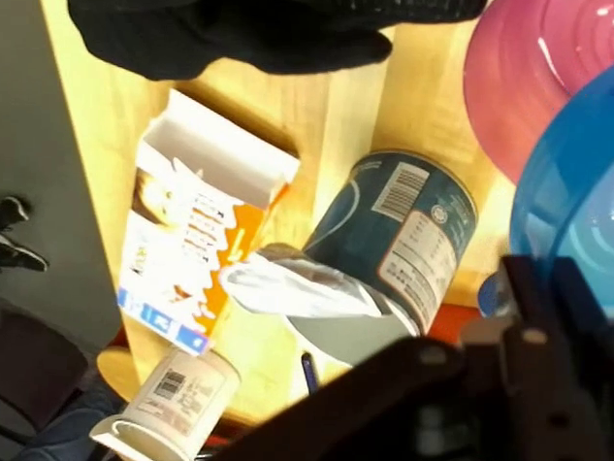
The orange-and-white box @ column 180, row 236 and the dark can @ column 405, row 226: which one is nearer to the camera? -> The dark can
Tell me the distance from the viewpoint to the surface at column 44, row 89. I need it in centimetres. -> 242.0 centimetres
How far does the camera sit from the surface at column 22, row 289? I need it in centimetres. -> 387.6 centimetres
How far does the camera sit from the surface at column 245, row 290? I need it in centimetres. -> 31.9 centimetres
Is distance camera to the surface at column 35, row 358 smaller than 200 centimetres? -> Nope
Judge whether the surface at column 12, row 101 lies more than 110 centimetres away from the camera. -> Yep
